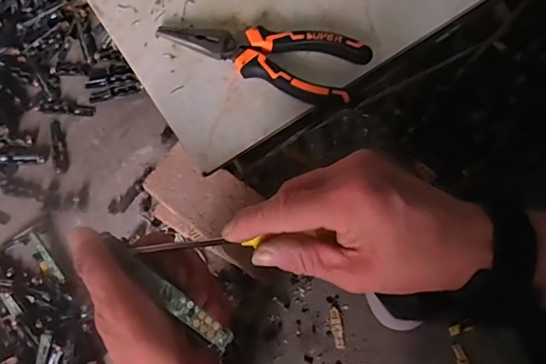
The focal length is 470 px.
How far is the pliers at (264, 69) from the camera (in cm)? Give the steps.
Opposite edges: (158, 26), (350, 99)
Actual span across the view: about 15.4 cm
Span in the image = sqrt((350 - 158)^2 + (99 - 26)^2) = 205 px
Depth = focal length * actual span / span in the image = 470 * 15.4 / 205 = 35.3 cm
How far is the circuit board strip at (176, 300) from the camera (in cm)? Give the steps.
Opposite edges: (103, 237), (229, 344)
Actual span across the view: about 9.3 cm
Span in the image = sqrt((229 - 103)^2 + (344 - 237)^2) = 165 px
Depth = focal length * actual span / span in the image = 470 * 9.3 / 165 = 26.5 cm
